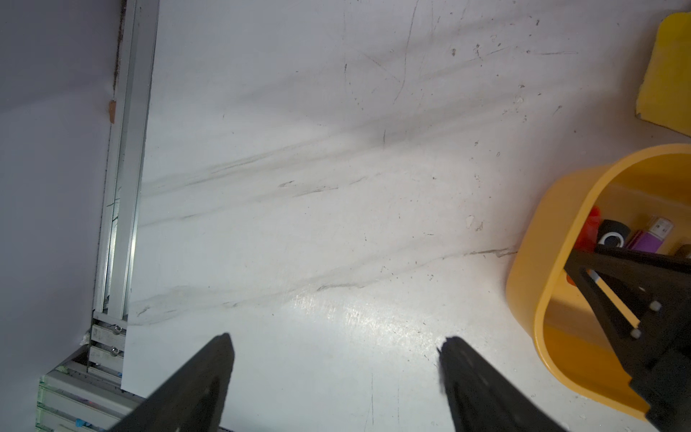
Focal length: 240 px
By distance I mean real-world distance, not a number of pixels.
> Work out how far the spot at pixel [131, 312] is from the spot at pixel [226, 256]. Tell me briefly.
Around 14.6 cm.
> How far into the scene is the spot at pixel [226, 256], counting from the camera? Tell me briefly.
Roughly 26.6 cm.
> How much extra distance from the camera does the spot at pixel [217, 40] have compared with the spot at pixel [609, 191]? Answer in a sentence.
Depth difference is 3.9 cm.
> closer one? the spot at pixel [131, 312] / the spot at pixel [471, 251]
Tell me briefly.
the spot at pixel [471, 251]
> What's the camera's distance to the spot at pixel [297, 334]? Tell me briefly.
Looks like 26.3 cm.
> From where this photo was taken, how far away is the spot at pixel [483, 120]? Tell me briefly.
21.8 cm, roughly.
